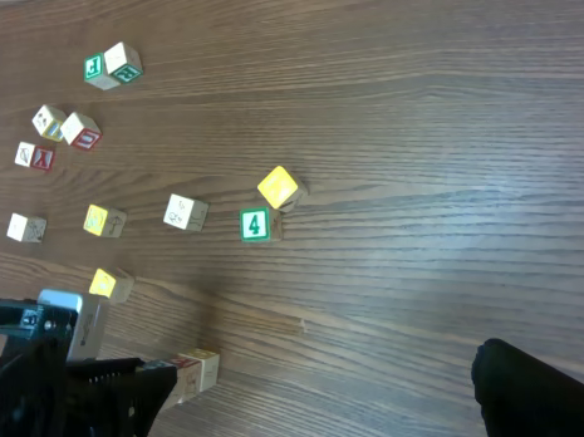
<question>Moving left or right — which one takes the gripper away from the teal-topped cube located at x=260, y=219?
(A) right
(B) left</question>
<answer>A</answer>
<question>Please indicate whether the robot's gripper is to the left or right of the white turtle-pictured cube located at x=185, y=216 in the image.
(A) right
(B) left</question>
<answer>A</answer>
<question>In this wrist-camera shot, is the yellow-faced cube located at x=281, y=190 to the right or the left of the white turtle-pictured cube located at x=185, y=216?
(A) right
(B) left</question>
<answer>A</answer>
